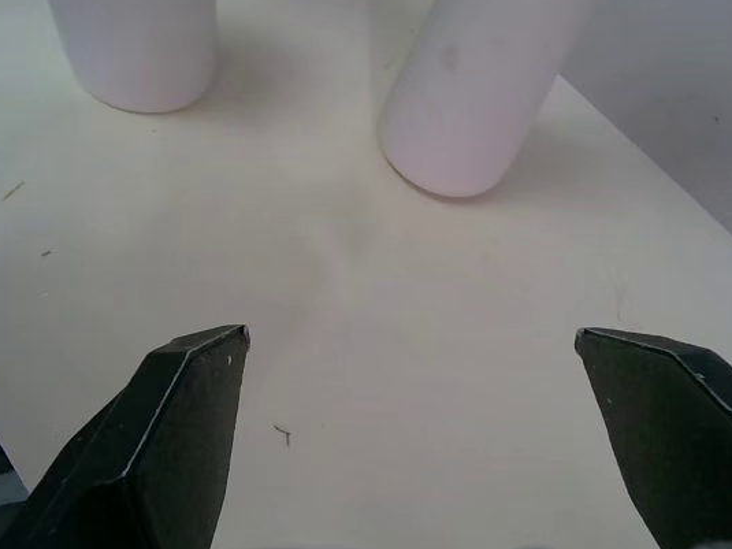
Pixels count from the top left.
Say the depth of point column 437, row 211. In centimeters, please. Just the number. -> 32.1
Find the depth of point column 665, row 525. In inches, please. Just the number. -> 3.0
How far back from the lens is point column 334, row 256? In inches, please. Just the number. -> 11.3
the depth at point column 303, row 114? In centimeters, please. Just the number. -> 32.9
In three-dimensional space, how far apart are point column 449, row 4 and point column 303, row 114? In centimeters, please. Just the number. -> 11.8
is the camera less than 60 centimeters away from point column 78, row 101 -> yes
